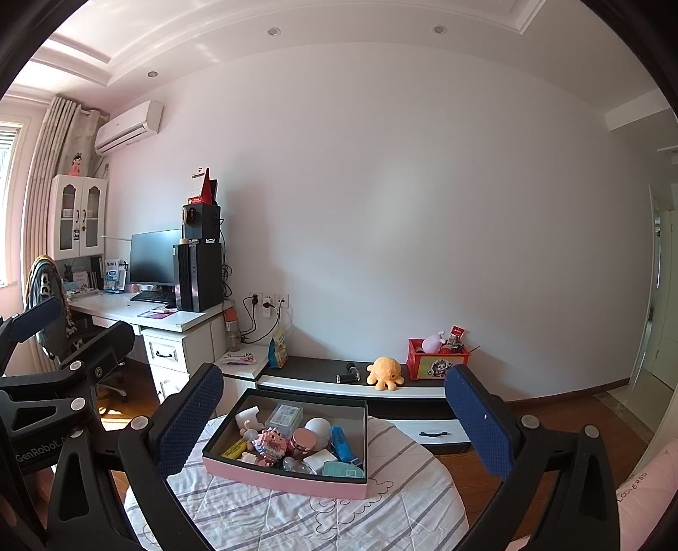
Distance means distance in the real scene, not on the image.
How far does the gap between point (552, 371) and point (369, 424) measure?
1803 mm

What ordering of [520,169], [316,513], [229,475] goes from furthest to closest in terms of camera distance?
[520,169] → [229,475] → [316,513]

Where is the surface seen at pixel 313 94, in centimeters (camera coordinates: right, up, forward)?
(-15.2, 115.6, 140.7)

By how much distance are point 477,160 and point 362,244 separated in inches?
35.47

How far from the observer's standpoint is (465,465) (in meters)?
1.029

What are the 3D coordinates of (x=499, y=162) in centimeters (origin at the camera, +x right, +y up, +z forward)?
(100.8, 72.7, 134.0)

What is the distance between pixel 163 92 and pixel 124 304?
177.7 cm

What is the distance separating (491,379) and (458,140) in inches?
60.45

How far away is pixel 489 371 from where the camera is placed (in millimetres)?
1458

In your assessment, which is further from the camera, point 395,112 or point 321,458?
point 395,112

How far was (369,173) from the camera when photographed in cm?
142.8

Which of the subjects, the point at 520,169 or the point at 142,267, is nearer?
the point at 520,169

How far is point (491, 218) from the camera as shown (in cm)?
138.1

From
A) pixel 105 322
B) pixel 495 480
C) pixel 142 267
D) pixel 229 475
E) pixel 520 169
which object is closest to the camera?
pixel 229 475

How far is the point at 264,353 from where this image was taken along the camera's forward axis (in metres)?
1.458

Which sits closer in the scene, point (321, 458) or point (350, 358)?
point (321, 458)

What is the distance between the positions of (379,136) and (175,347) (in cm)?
157.0

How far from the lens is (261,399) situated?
1.786ft

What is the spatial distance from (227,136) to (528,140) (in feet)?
6.657

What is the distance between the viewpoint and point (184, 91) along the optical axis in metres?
1.469

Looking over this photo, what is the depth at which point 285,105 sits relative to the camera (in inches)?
56.20

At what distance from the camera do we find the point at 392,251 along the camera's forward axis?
1454mm

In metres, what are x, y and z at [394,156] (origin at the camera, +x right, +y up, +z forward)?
(0.321, 0.687, 1.406)
